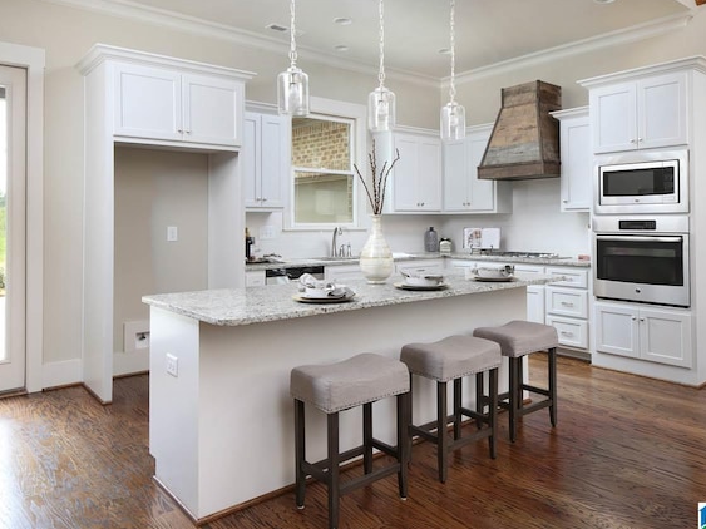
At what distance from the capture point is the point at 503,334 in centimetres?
310

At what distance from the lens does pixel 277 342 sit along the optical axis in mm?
2534

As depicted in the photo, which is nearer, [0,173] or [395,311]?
[395,311]

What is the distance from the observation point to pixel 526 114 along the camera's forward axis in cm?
534

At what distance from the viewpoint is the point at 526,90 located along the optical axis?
5.38 meters

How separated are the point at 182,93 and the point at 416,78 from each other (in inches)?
128

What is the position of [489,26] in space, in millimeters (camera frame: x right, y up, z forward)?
(1223, 2123, 4895)

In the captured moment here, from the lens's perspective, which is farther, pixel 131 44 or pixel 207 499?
pixel 131 44

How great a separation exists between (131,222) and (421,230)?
11.3 ft

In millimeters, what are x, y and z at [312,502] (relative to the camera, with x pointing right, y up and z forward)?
(-176, -1051, 2452)

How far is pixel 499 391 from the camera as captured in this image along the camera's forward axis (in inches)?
141

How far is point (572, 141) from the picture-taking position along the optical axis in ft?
16.8

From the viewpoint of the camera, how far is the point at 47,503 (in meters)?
2.48

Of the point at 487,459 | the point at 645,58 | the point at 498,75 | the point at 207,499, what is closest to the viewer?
the point at 207,499

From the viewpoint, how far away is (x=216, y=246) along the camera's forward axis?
15.8ft

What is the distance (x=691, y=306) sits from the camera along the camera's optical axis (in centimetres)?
403

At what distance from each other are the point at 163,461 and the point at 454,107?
2355 mm

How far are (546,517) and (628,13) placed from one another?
4.22 meters

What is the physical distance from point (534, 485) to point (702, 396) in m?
2.08

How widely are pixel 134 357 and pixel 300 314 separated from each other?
2.87 meters

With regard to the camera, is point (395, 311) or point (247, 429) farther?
point (395, 311)

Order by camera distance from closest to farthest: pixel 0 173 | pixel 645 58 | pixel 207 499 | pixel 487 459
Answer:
pixel 207 499
pixel 487 459
pixel 0 173
pixel 645 58

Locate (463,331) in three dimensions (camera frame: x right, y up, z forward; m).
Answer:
(0.67, -0.41, 3.34)
